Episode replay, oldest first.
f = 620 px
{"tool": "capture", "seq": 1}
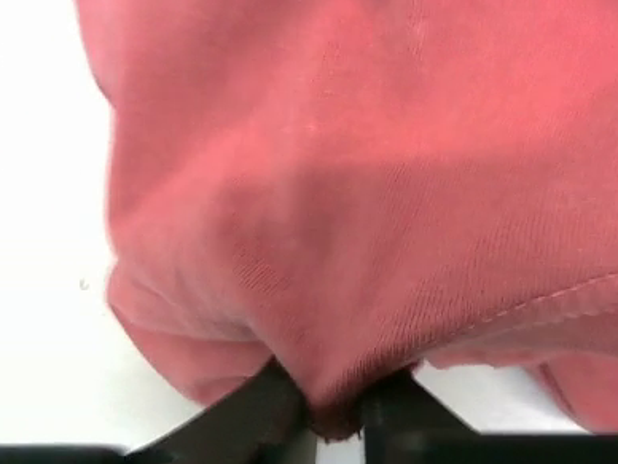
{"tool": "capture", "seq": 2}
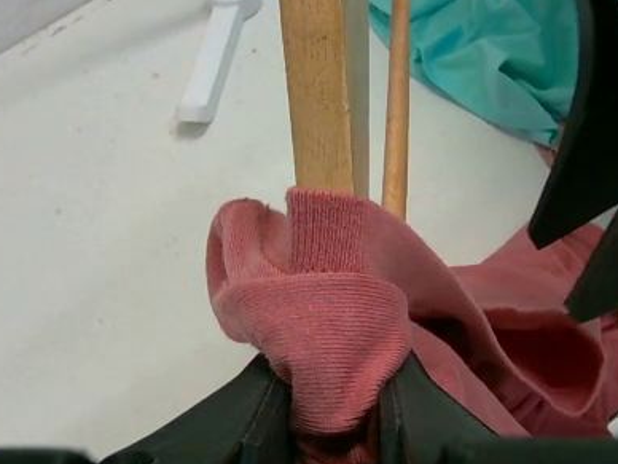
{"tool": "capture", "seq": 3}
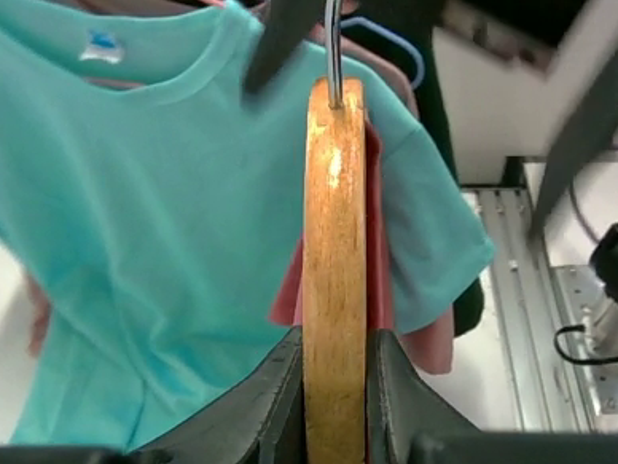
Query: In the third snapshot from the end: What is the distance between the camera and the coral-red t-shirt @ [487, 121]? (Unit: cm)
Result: About 12.1 cm
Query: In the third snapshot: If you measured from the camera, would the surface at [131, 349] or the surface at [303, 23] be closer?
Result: The surface at [303, 23]
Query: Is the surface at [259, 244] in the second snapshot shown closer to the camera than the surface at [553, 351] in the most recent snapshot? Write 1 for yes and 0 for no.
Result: 1
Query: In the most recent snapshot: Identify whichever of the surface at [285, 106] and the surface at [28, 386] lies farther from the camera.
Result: The surface at [28, 386]
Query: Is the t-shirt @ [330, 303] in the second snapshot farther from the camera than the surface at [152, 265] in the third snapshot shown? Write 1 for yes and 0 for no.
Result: 0
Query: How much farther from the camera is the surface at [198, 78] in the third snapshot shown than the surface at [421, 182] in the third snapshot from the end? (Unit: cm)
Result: 30.4 cm
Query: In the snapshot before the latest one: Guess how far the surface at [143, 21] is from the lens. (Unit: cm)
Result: About 73.7 cm
